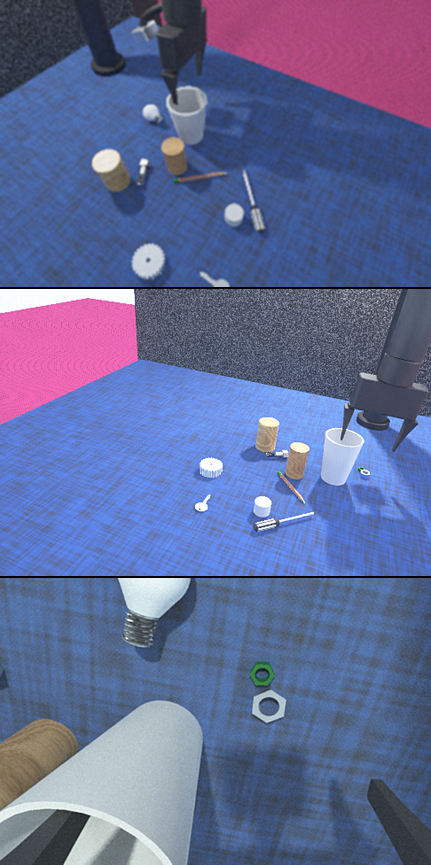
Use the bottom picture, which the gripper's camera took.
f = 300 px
<question>How far away from the fingertips is the nut seen at (272,711), in centimetres? Roughly is fine.</question>
<answer>~8 centimetres.</answer>
<question>The bulb — how much sideways and how much up or down to line up, in centimetres? Roughly is fine.</question>
<answer>4 centimetres left, 7 centimetres up.</answer>
<question>How should I move, left or right, to get my gripper in line with the cylinder seen at (1,777)?</question>
<answer>Left.</answer>
<question>Checking: how far is the cylinder seen at (1,777) from my camera right now, in centimetres? Roughly is fine.</question>
<answer>~16 centimetres.</answer>
